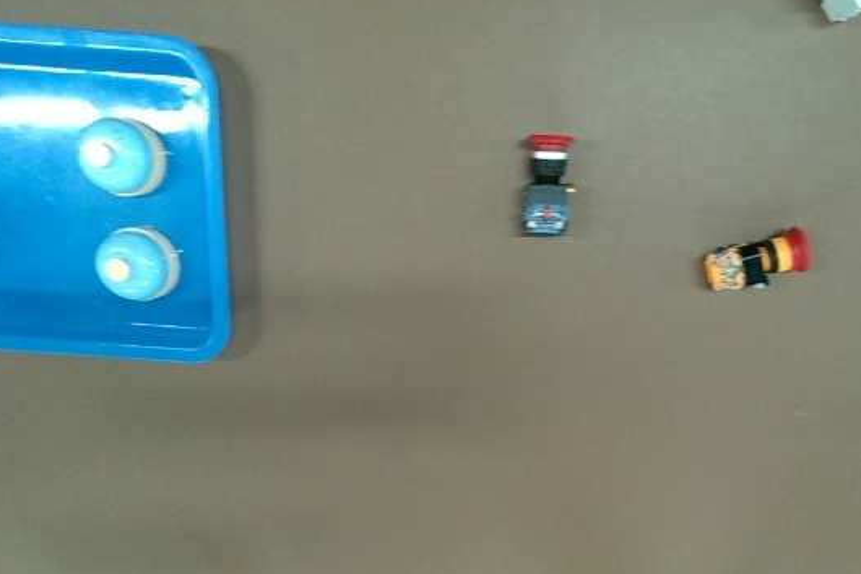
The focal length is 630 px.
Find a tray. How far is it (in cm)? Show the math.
Position in the image: (39, 85)
Endpoints: (96, 31), (96, 355)
Size in pixels = 355 - 31 = 324 px
Actual size ≈ 26.4 cm
Distance from the camera = focal length * actual size / size in pixels = 630 * 26.4 / 324 = 51.3 cm
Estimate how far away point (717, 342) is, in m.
0.56
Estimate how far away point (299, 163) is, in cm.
53.2
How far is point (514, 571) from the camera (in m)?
0.64
